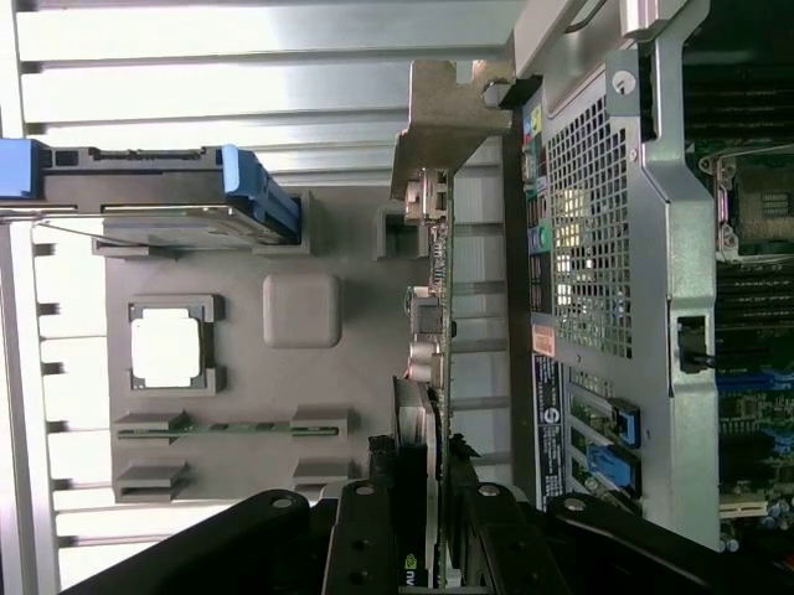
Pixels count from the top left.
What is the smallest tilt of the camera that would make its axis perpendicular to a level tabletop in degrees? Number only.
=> 1
